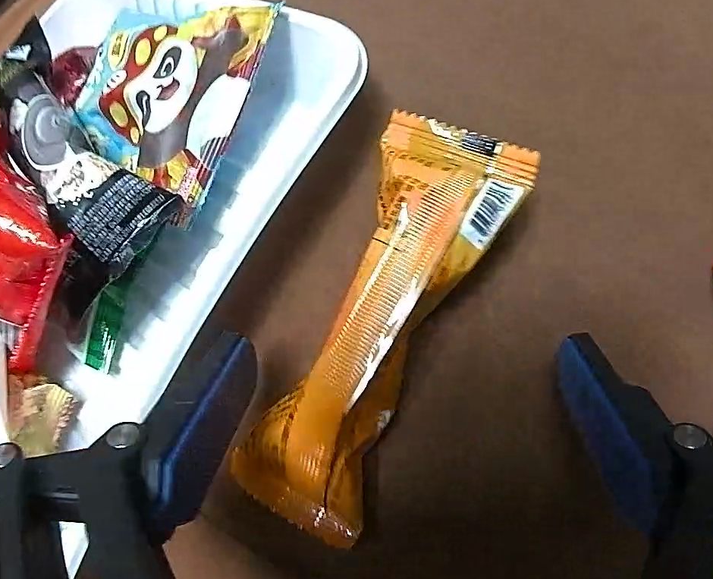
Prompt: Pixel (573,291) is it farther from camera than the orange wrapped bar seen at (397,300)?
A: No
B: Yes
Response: B

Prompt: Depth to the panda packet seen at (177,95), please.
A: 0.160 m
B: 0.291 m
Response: A

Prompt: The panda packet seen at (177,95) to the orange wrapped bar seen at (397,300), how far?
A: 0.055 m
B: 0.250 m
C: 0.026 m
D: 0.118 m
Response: D

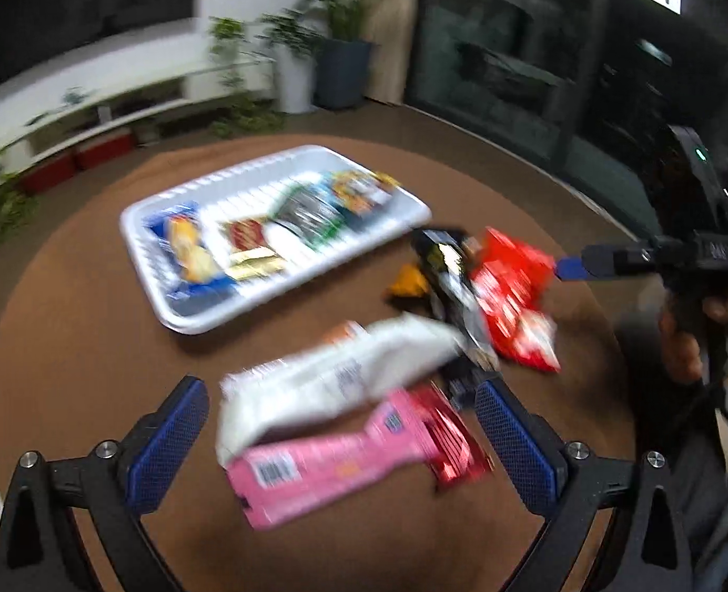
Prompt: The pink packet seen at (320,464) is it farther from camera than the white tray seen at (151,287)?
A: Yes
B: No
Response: B

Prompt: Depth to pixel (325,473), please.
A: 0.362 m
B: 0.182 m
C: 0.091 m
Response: B

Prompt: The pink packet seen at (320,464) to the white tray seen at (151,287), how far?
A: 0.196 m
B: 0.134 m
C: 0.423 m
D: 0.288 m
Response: A

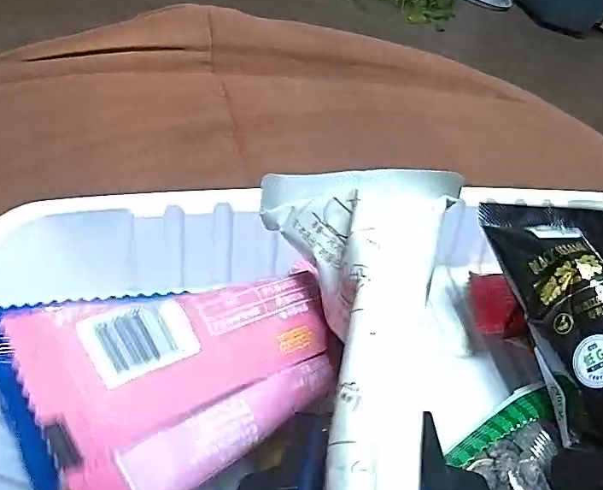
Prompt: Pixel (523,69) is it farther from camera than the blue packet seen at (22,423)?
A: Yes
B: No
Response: A

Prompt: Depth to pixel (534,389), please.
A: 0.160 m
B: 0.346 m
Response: A

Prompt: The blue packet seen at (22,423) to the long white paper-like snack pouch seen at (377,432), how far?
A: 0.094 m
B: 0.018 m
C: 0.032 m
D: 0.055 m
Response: A

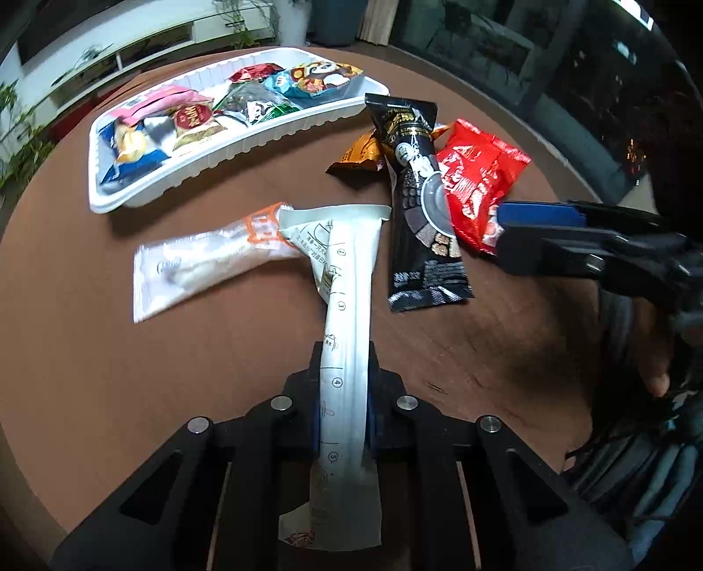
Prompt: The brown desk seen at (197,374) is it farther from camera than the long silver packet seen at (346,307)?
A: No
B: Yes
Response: B

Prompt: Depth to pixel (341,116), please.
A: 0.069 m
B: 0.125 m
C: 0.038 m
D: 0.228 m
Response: D

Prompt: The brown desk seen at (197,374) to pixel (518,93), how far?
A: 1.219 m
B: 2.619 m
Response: B

